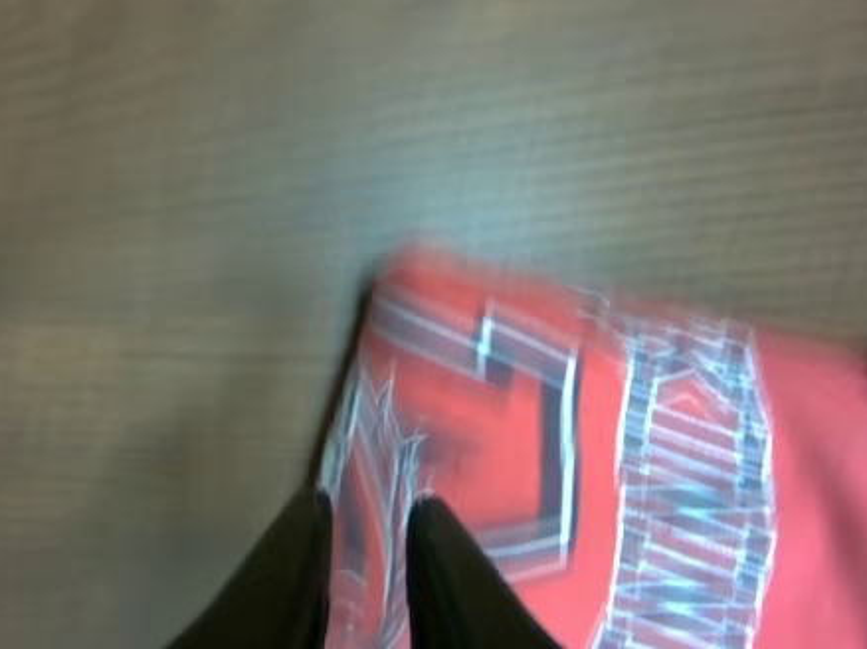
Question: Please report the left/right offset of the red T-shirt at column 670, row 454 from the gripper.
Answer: right 10.3 centimetres

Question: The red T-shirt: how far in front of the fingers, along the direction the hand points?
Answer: 10.4 centimetres

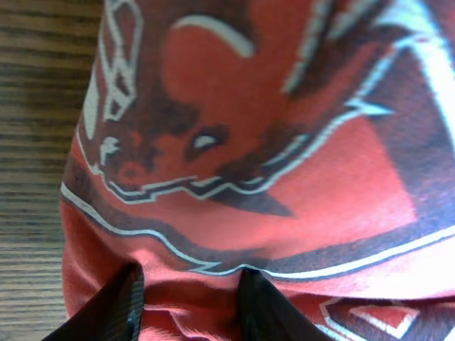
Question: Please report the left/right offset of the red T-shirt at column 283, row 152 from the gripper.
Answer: right 2.4 centimetres

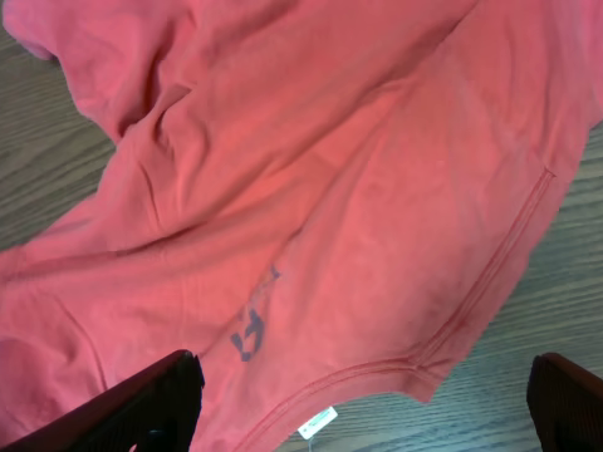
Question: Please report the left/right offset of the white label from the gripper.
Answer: left 2.8 centimetres

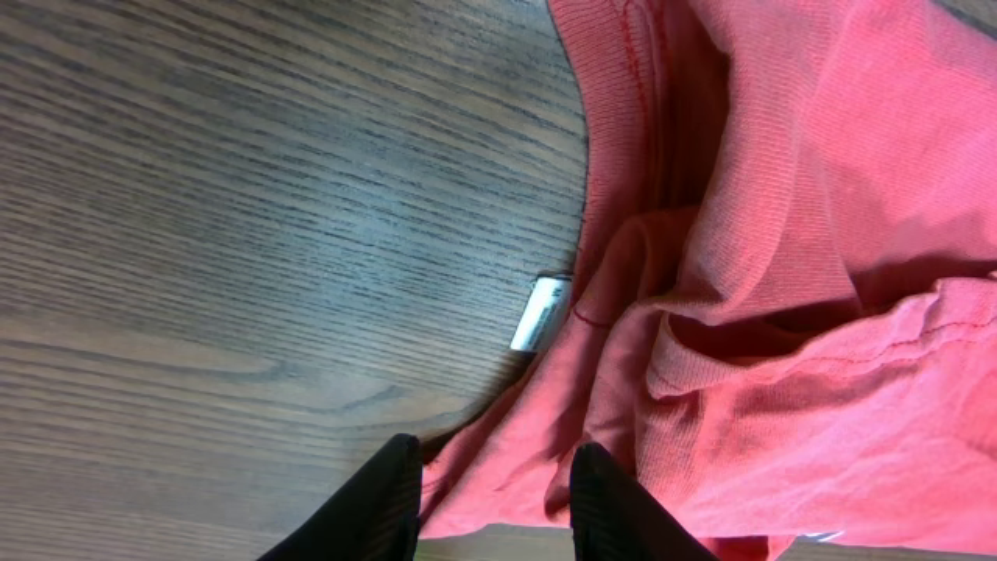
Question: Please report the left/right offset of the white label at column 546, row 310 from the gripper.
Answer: right 1.5 centimetres

